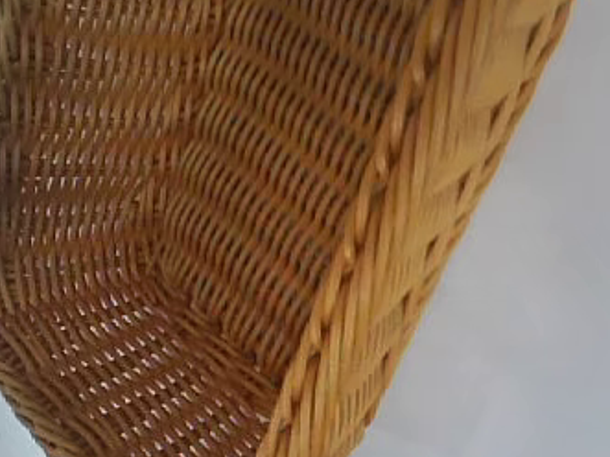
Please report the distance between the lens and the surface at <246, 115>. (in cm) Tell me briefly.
It's about 35.0 cm away.
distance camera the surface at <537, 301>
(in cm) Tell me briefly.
28.0 cm from the camera.
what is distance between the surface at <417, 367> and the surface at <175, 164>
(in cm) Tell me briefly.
Around 13.1 cm.
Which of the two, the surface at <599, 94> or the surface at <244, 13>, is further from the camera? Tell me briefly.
I'd go with the surface at <244, 13>.
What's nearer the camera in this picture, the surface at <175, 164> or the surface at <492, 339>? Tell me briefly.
The nearer one is the surface at <492, 339>.
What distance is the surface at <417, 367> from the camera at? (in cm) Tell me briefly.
The camera is 31.3 cm from the surface at <417, 367>.
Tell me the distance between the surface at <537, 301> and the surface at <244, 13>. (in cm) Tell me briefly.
Best guess: 14.9 cm.
